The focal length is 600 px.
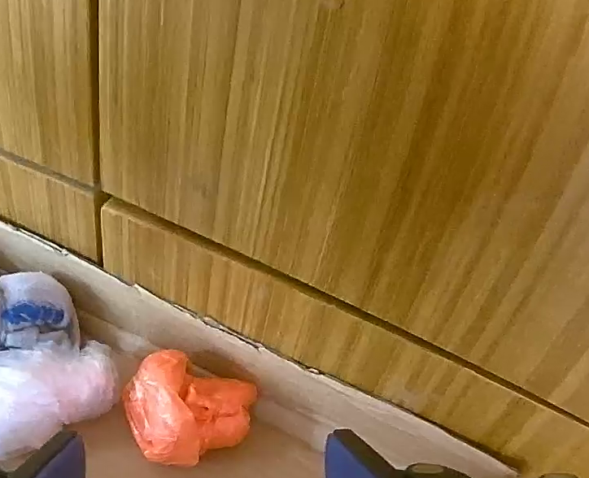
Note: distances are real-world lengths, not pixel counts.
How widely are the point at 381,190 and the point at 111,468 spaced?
15.5 centimetres

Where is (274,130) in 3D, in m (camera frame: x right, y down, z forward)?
(-0.006, -0.034, 0.186)

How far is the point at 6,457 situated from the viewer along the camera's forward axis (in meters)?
0.21

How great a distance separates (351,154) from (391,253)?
35 mm

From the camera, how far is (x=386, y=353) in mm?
220

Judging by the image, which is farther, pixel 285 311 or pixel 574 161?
pixel 285 311

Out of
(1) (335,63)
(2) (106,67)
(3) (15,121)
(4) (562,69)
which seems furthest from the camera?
(3) (15,121)

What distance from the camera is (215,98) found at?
0.19m

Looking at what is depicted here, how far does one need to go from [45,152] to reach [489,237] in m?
0.17

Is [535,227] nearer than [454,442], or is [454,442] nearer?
[535,227]

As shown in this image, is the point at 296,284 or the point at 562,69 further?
the point at 296,284

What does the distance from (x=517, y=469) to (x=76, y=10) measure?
0.786 feet

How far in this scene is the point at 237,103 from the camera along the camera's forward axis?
0.608 ft

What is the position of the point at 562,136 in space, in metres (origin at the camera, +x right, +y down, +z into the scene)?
(0.071, -0.028, 0.149)

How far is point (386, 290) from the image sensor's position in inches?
8.01

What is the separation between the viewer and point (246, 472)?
0.24 meters

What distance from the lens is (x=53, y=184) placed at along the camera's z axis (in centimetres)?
24.4

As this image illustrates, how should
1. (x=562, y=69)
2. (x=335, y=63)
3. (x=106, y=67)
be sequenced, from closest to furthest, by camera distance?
(x=562, y=69) < (x=335, y=63) < (x=106, y=67)

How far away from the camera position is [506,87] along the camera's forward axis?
0.486 feet

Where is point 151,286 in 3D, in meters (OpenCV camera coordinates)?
(-0.060, 0.020, 0.251)

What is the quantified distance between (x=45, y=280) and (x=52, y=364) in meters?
0.05

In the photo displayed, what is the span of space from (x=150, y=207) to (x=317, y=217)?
0.07 metres

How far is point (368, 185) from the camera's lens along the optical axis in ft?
0.60
